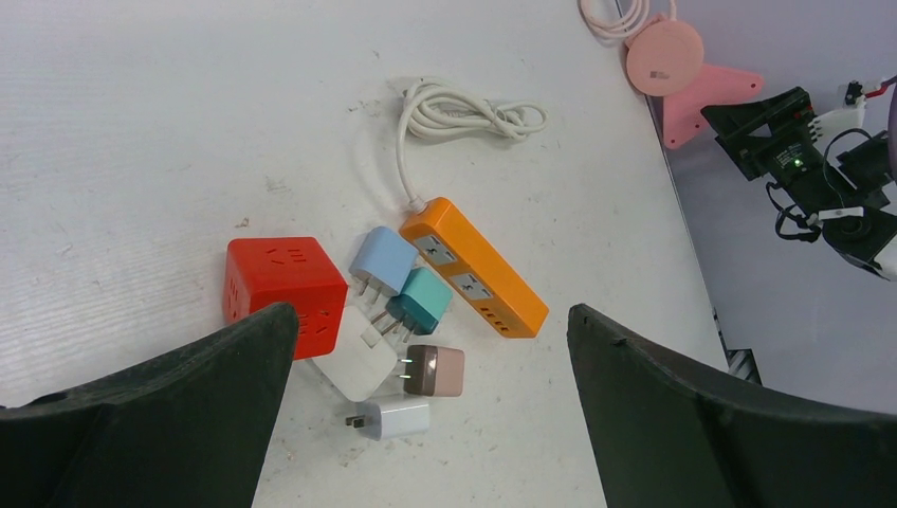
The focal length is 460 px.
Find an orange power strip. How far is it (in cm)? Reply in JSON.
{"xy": [440, 232], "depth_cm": 38.1}
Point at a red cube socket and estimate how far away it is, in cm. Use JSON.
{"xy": [281, 270], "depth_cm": 27.5}
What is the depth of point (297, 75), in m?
0.374
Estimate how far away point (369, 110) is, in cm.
41.1
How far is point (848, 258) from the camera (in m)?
0.530
